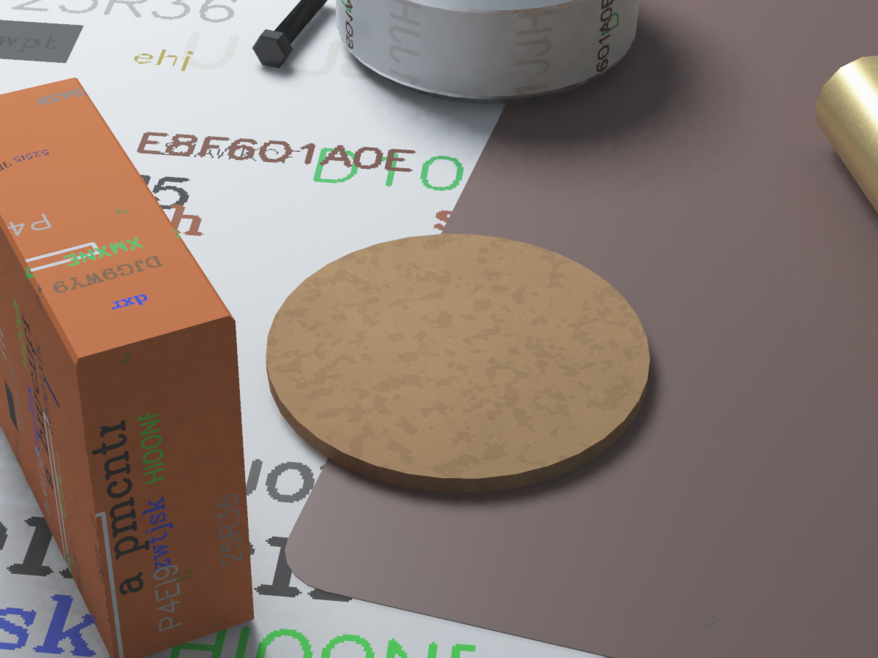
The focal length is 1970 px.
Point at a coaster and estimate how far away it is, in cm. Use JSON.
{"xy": [457, 362], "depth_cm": 43.9}
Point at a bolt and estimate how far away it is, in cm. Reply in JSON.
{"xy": [284, 33], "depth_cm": 54.4}
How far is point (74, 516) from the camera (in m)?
0.369
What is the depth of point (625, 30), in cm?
53.7
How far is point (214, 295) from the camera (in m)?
0.340
